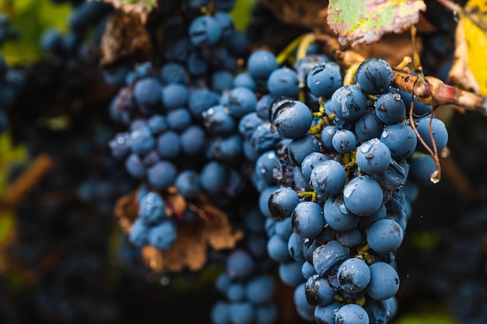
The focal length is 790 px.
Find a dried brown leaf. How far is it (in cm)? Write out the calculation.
Pixel: (124, 40)
Edges: (110, 64), (138, 15)
Size in the image = √((138 - 110)² + (64 - 15)²) = 56 px
Physical size ≈ 2.7 cm
Distance from the camera = focal length · physical size / size in the image = 790 · 2.7 / 56 = 38.1 cm
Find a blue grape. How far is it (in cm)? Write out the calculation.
Pixel: (362, 196)
Edges: (348, 182), (377, 209)
Size in the image = √((377 - 348)² + (209 - 182)²) = 40 px
Physical size ≈ 1.4 cm
Distance from the camera = focal length · physical size / size in the image = 790 · 1.4 / 40 = 27.6 cm
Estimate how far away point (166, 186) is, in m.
0.370
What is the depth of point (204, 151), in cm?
37.2
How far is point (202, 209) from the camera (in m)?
0.377
